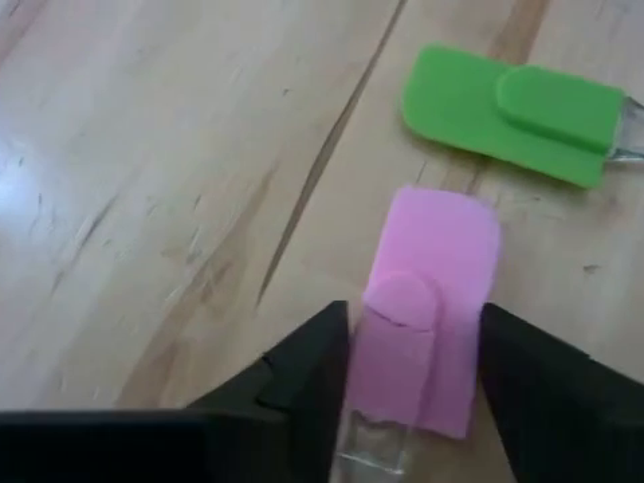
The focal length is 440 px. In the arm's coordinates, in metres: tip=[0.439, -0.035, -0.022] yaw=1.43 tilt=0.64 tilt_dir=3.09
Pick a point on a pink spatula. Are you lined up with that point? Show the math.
Pink spatula: at (425, 302)
Going straight down, the gripper lands at: (412, 321)
Error right in the image ≈ 0.004 m
Error up in the image ≈ 0.004 m
Image right, in the arm's axes = (cos(yaw), sin(yaw)) = (cos(1.43), sin(1.43)) = (0.140, 0.990)
Image up, in the arm's axes = (-sin(yaw), cos(yaw)) = (-0.990, 0.140)
Move = error right · image right + error up · image up = 0.004 · (0.140, 0.990) + 0.004 · (-0.990, 0.140) = (-0.003, 0.005) m
Target = tip + move = (0.439, -0.035) + (-0.003, 0.005) = (0.436, -0.030) m
Distance to move = √((-0.003)² + 0.005²) = 0.006 m
Lined up (within 0.02 m)? 0.006 < 0.02, so yes
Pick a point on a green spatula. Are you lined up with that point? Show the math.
Green spatula: at (510, 112)
Going straight down, the gripper lands at: (412, 321)
Error right in the image ≈ 0.028 m
Error up in the image ≈ 0.053 m
Image right, in the arm's axes = (cos(yaw), sin(yaw)) = (cos(1.43), sin(1.43)) = (0.140, 0.990)
Image up, in the arm's axes = (-sin(yaw), cos(yaw)) = (-0.990, 0.140)
Move = error right · image right + error up · image up = 0.028 · (0.140, 0.990) + 0.053 · (-0.990, 0.140) = (-0.049, 0.035) m
Target = tip + move = (0.439, -0.035) + (-0.049, 0.035) = (0.390, 0.000) m
Distance to move = √((-0.049)² + 0.035²) = 0.060 m
Lined up (within 0.02 m)? 0.060 ≥ 0.02, so no
